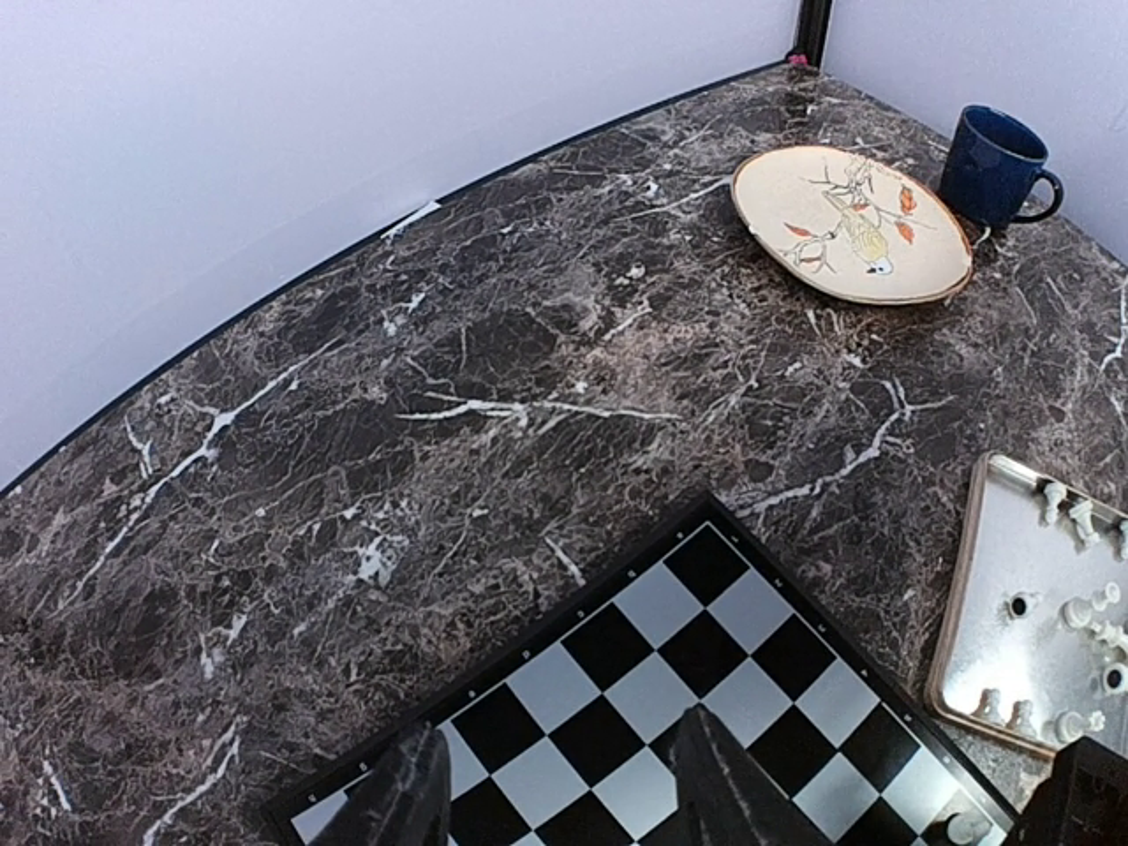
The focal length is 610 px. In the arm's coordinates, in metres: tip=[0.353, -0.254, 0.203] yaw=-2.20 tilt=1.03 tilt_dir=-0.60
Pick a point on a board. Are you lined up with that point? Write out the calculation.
Board: at (557, 730)
Where the gripper would land, going straight down: (582, 775)
Error right in the picture ≈ -0.010 m
Error up in the picture ≈ 0.021 m
Picture right, in the arm's axes = (cos(yaw), sin(yaw)) = (cos(-2.20), sin(-2.20)) = (-0.589, -0.808)
Picture up, in the arm's axes = (-sin(yaw), cos(yaw)) = (0.808, -0.589)
Move = error right × picture right + error up × picture up = -0.010 × (-0.589, -0.808) + 0.021 × (0.808, -0.589) = (0.023, -0.004) m
New position = tip + move = (0.353, -0.254) + (0.023, -0.004) = (0.376, -0.258) m
Distance to move = √(0.023² + (-0.004)²) = 0.023 m
Lined up (within 0.02 m)? 0.023 ≥ 0.02, so no
